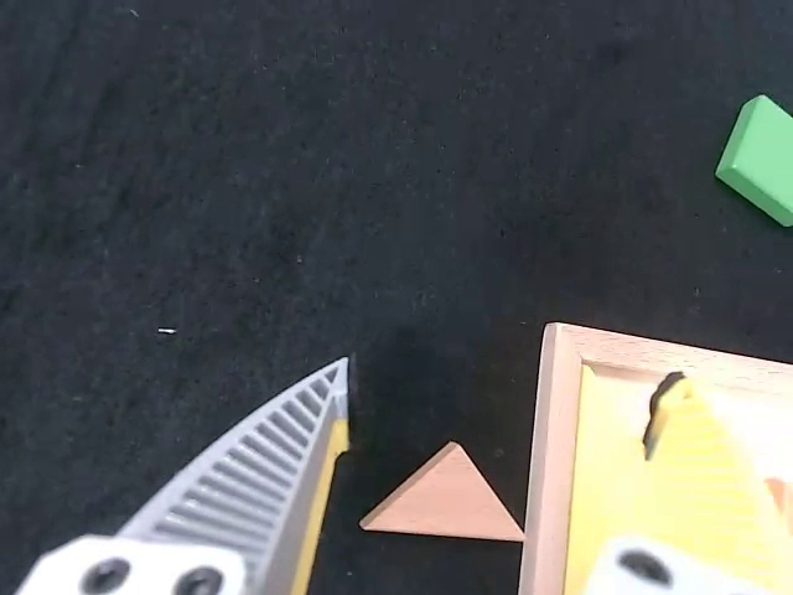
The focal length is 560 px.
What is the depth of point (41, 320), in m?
0.15
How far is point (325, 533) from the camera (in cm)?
15.5
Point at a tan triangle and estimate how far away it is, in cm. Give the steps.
Location: (445, 502)
Opposite edges: (441, 536), (448, 442)
Size in the image = √((448 − 441)² + (536 − 442)²) = 94 px
Actual size ≈ 2.6 cm
Depth = focal length × actual size / size in the image = 560 × 2.6 / 94 = 15.5 cm
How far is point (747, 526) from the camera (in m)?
0.08
